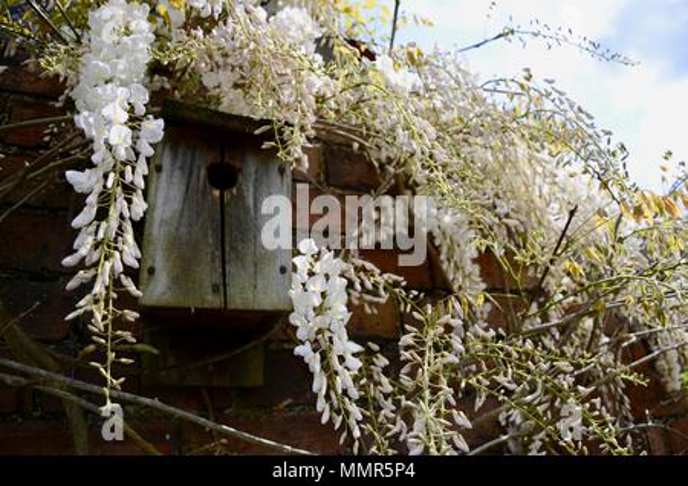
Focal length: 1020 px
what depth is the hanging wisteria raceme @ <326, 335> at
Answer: 1.1 meters
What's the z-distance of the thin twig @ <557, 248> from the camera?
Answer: 1.4 meters
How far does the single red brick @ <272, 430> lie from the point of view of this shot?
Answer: 1.4 meters
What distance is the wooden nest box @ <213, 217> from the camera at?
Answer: 1.2 meters
